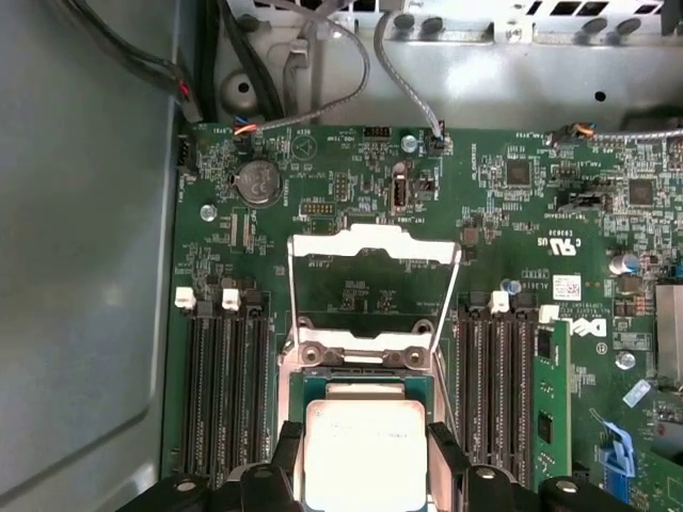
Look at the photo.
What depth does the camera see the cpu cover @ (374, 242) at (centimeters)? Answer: 14.6cm
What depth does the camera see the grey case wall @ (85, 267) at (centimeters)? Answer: 13.8cm
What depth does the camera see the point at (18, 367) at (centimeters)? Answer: 11.0cm
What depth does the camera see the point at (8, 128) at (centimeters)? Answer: 10.5cm
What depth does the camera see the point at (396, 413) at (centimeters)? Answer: 14.8cm
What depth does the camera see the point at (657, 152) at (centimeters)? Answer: 19.9cm
